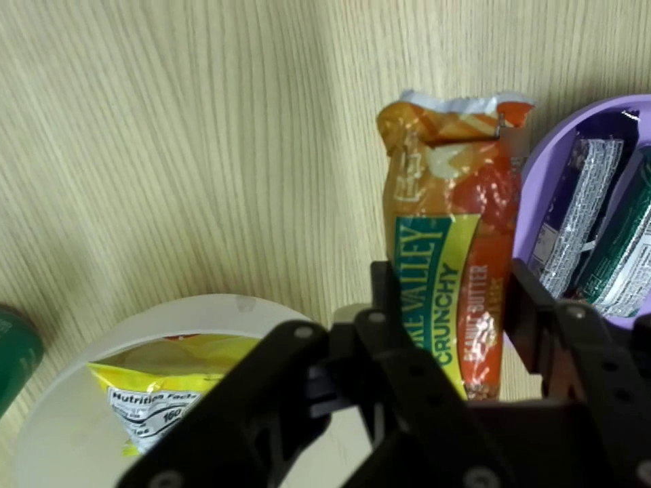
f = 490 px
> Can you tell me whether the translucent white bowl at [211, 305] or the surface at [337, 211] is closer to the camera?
the translucent white bowl at [211, 305]
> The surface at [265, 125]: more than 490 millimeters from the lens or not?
No.
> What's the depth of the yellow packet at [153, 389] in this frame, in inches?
9.8 inches, roughly.
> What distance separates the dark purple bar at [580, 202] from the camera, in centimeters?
That's 28.0 centimeters.
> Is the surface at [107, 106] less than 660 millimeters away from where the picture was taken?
Yes.
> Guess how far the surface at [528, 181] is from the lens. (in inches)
I'd say 12.0 inches.
